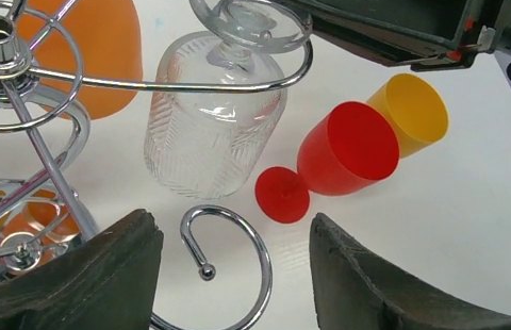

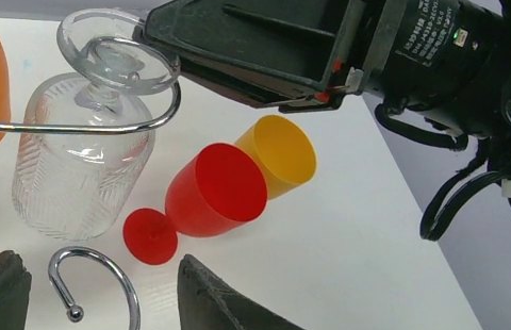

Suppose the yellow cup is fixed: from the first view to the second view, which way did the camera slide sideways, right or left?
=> right
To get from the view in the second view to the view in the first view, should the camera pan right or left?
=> left
